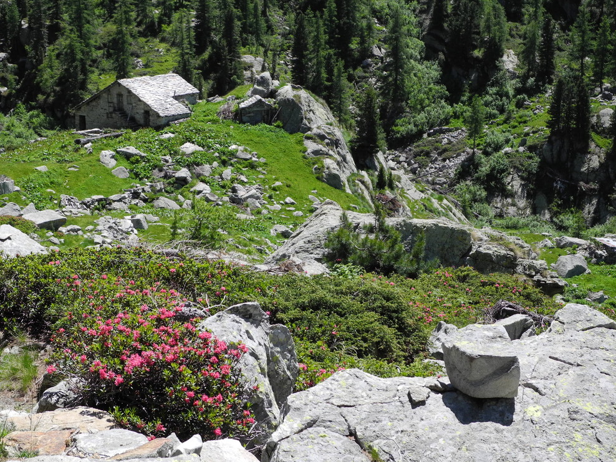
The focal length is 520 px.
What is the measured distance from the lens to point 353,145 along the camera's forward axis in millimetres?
51800

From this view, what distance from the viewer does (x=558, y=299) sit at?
21.9 metres

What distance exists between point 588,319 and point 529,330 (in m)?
2.12

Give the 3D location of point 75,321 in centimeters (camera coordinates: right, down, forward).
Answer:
(-405, 157, 897)

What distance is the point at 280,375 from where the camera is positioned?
8225 millimetres

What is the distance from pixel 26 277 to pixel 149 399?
16.3 feet

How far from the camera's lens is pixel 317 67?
76.9 metres

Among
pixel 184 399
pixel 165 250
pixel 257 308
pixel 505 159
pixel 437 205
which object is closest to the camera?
pixel 184 399

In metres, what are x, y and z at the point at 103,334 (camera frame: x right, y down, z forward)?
(-3.00, 1.51, 7.56)

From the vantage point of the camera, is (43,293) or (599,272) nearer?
(43,293)

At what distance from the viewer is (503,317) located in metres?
14.5

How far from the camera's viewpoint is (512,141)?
78.1 meters

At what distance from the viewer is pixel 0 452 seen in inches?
200

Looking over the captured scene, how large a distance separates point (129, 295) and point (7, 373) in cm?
232

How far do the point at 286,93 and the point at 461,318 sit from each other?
3271 centimetres

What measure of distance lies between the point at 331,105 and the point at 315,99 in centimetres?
2910

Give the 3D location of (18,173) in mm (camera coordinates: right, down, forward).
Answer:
(-15893, -3184, 28202)

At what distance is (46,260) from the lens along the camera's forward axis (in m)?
11.9

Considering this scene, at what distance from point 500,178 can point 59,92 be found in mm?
63896

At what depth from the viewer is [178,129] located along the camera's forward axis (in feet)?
122

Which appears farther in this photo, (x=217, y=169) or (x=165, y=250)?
(x=217, y=169)

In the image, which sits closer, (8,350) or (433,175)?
(8,350)

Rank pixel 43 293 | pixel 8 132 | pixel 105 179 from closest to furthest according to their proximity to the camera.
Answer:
pixel 43 293, pixel 105 179, pixel 8 132
